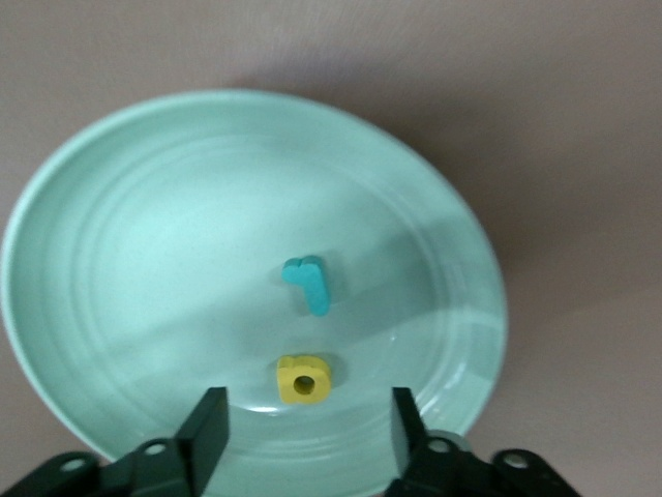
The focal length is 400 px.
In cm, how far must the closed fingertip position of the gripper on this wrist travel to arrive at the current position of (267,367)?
3.4

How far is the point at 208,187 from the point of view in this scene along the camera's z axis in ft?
0.50

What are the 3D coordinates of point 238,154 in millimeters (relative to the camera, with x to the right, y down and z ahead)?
(-35, -36, 146)

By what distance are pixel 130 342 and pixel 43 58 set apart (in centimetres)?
11.8

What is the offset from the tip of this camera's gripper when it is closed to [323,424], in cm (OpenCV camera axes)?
(0.5, 2.3, 3.6)

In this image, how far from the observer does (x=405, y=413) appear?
13.3 cm

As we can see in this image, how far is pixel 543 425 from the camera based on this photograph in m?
0.21

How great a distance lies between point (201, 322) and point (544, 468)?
0.459ft

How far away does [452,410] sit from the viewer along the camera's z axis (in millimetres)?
175

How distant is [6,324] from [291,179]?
0.12 m

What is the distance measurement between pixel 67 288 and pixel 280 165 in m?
0.10

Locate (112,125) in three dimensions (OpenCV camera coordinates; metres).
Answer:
(-0.069, -0.040, 0.124)

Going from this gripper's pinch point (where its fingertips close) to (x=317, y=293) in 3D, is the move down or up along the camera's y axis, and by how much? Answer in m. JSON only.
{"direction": "up", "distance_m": 0.046}

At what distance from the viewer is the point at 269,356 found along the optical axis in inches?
7.35

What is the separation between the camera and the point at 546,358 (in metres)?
0.19

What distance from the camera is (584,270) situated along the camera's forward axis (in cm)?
17.3

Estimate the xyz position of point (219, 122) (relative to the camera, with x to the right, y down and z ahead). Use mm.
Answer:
(-38, -44, 134)

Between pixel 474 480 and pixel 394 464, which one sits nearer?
pixel 474 480

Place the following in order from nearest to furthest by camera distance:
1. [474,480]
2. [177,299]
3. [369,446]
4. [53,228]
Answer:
[474,480], [53,228], [177,299], [369,446]

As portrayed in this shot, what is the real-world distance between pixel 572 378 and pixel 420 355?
8.4 cm

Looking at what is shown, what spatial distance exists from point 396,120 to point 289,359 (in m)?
0.11

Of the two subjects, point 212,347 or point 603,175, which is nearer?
point 603,175

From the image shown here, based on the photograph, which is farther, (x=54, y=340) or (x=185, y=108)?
(x=54, y=340)

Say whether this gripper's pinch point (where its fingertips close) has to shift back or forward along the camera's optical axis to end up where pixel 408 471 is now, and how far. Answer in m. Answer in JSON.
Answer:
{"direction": "back", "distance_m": 0.068}

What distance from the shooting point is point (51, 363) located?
0.17 m

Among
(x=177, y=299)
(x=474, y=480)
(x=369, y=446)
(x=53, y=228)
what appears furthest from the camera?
(x=369, y=446)

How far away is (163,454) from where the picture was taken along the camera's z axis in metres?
0.11
